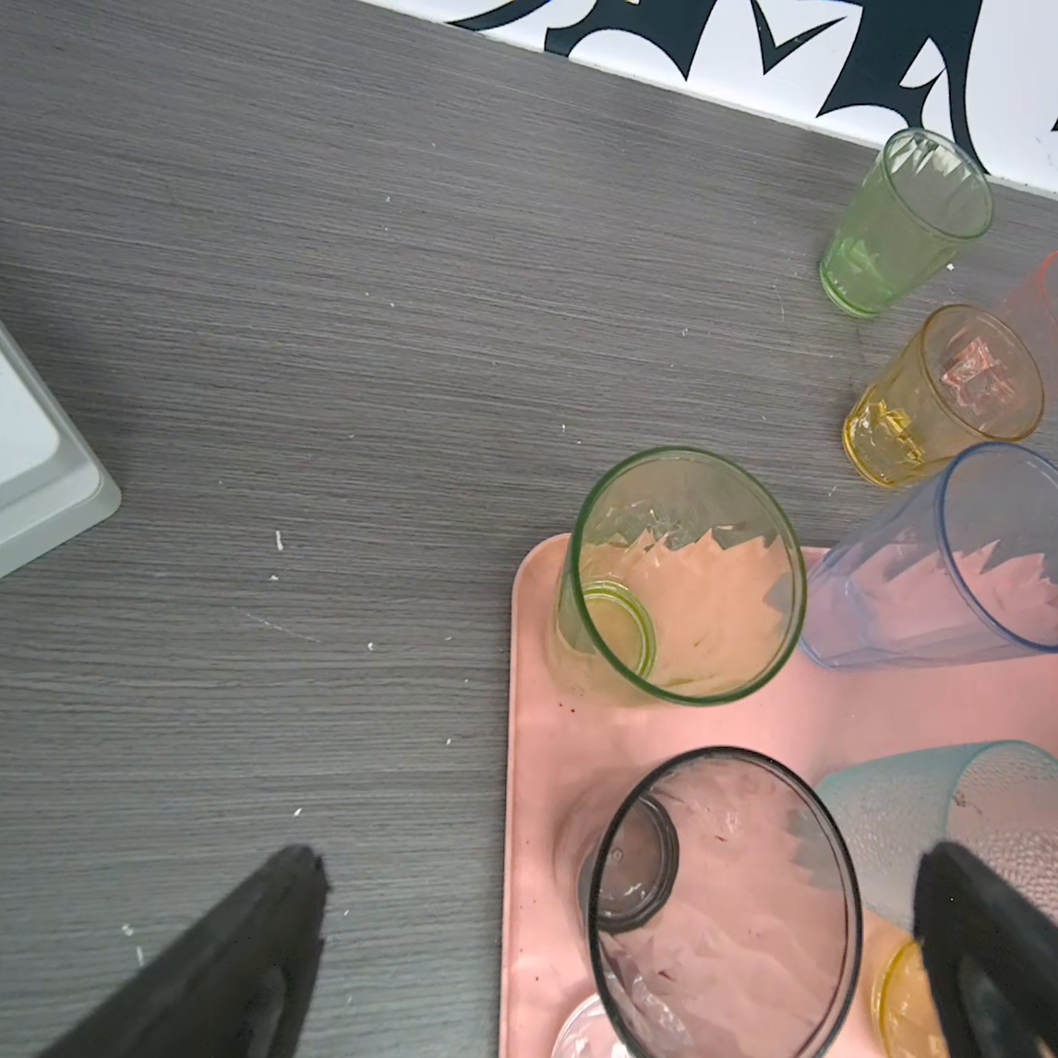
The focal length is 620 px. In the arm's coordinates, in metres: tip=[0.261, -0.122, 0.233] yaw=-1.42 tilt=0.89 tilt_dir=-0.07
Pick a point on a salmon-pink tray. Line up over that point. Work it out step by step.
Salmon-pink tray: pixel (823, 721)
Spot straight below the gripper: (485, 830)
Error right in the image ≈ 0.188 m
Error up in the image ≈ 0.050 m
Image right, in the arm's axes = (cos(yaw), sin(yaw)) = (cos(-1.42), sin(-1.42)) = (0.150, -0.989)
Image up, in the arm's axes = (-sin(yaw), cos(yaw)) = (0.989, 0.150)
Move = error right × image right + error up × image up = 0.188 × (0.150, -0.989) + 0.050 × (0.989, 0.150) = (0.078, -0.178) m
New position = tip + move = (0.261, -0.122) + (0.078, -0.178) = (0.339, -0.300) m
Length of the move = √(0.078² + (-0.178)²) = 0.194 m
Lined up already (within 0.02 m)? 0.194 ≥ 0.02, so no
